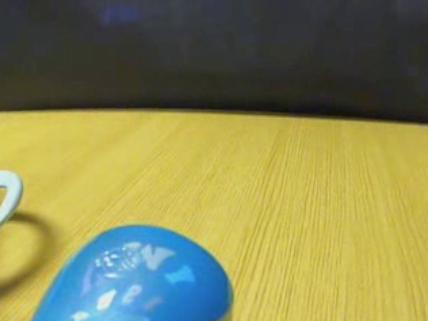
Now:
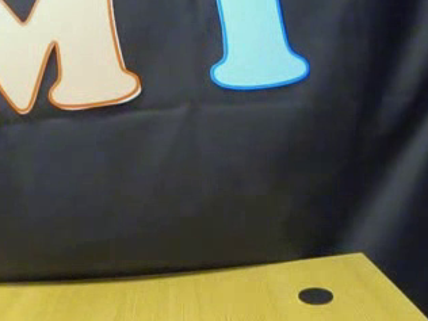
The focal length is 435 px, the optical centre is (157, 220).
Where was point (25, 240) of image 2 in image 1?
[167, 56]
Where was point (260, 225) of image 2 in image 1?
out of view
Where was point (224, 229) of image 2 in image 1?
[419, 71]
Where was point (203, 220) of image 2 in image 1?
[396, 53]
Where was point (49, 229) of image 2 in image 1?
[200, 43]
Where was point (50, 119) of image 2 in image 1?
out of view
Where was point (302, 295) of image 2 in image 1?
out of view
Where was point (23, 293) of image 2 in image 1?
[156, 120]
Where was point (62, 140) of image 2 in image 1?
out of view
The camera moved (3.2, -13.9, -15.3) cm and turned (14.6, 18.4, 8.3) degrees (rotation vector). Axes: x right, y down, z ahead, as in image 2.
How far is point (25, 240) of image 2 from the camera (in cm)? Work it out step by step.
Match in image 1: (167, 56)
Lens distortion: too large to triangulate
Depth ≈ 74.7 cm
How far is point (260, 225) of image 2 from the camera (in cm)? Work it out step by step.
Match in image 1: out of view, so can't triangulate
Depth ≈ 73.5 cm
